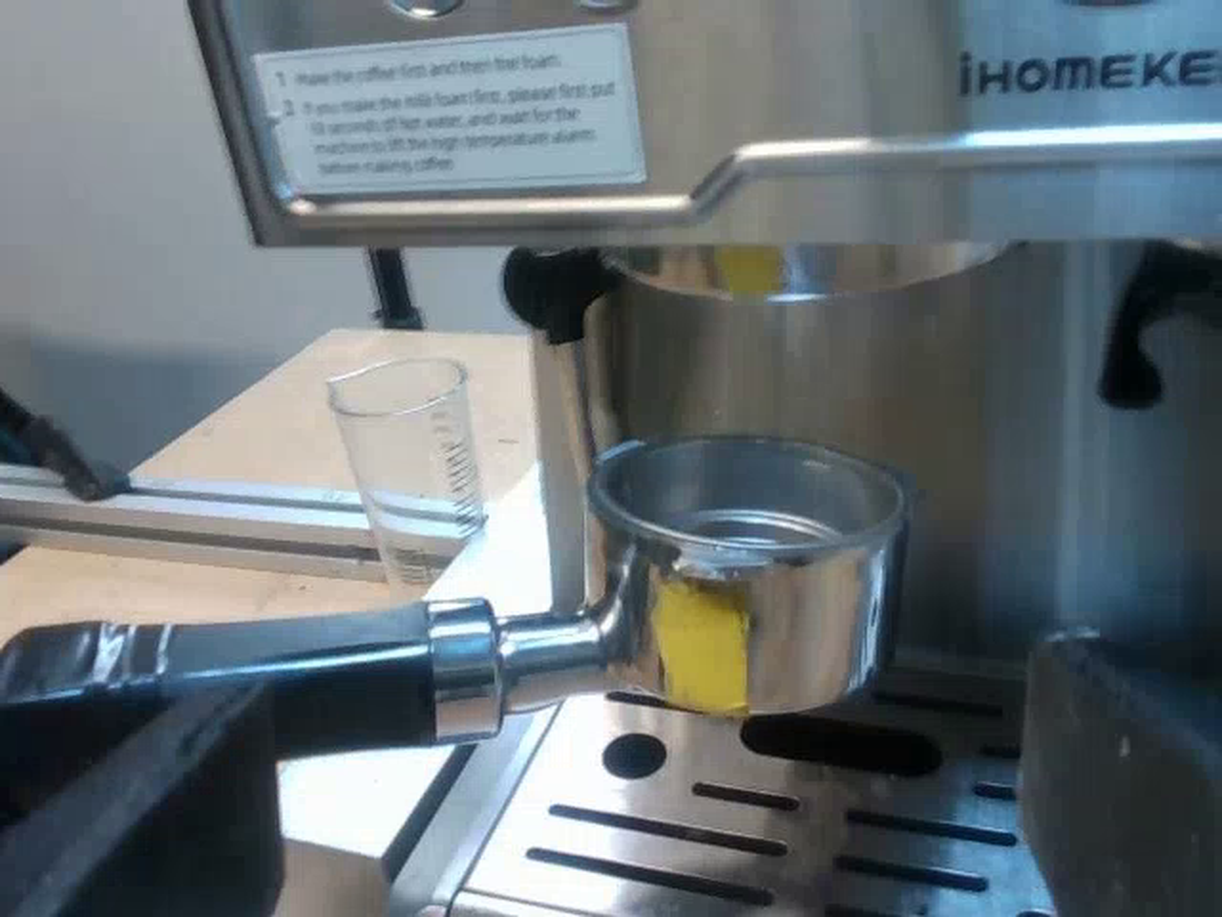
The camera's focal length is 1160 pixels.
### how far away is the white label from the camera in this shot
19.7cm

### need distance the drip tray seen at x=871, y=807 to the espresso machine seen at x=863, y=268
16.0cm

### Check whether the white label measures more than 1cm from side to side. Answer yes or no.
yes

